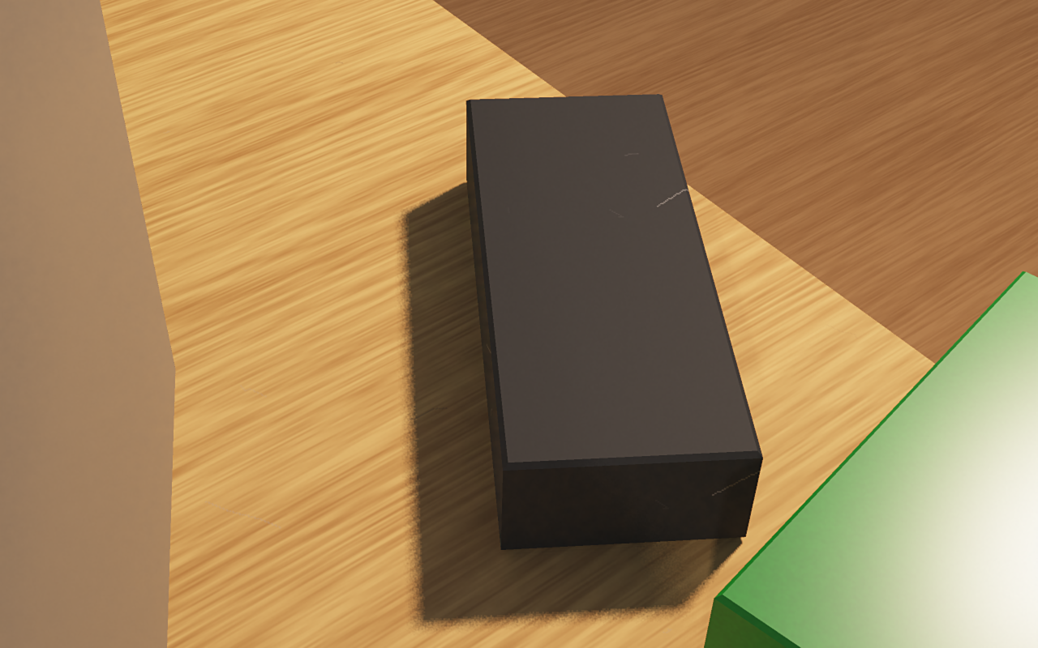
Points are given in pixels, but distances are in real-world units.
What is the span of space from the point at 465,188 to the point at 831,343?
0.079 meters

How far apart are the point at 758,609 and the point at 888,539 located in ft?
0.066

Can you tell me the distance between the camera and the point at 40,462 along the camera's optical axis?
12.9cm

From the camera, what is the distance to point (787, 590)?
16.4 centimetres

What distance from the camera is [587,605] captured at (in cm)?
20.8

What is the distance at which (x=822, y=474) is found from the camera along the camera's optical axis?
8.97 inches

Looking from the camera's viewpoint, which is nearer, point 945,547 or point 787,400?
point 945,547

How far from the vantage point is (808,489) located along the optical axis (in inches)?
8.88

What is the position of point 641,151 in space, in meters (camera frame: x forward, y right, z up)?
(0.257, 0.022, 0.032)

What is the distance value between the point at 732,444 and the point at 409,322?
0.234 ft

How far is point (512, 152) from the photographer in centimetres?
25.6

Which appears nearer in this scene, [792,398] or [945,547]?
[945,547]

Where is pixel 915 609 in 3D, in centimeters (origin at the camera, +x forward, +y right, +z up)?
(16.3, 4.6, -3.3)

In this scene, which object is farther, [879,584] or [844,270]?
[844,270]

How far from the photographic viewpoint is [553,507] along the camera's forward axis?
208 mm

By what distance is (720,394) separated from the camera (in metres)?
0.212

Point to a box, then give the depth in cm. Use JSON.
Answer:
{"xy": [602, 330], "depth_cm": 22.2}
